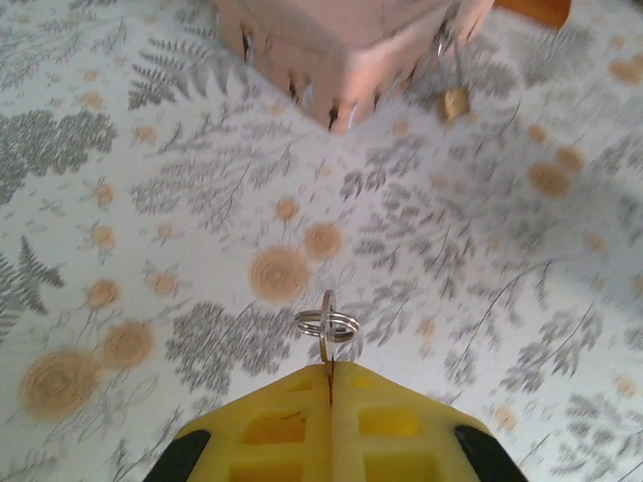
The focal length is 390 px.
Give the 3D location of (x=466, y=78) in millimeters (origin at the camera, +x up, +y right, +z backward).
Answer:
(169, 147, -403)

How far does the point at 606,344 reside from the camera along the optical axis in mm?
288

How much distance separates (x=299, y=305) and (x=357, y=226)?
0.08 metres

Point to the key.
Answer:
(325, 351)

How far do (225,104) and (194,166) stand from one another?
0.231 ft

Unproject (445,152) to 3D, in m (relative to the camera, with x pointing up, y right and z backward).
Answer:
(0.081, 0.109, -0.353)

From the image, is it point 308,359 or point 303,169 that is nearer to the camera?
point 308,359

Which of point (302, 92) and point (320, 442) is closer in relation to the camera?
point (320, 442)

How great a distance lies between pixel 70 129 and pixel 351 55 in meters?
0.23

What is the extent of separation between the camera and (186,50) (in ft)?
1.20

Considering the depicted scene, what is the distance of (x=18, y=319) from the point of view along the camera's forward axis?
24.1 centimetres

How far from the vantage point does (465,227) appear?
1.047 ft

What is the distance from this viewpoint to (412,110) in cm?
37.0

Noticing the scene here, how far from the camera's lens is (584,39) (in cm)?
46.5

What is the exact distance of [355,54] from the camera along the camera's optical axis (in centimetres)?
26.9

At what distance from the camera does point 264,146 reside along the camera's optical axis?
1.075 ft

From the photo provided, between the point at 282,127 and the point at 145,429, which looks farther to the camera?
the point at 282,127

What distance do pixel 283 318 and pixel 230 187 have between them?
11.3cm
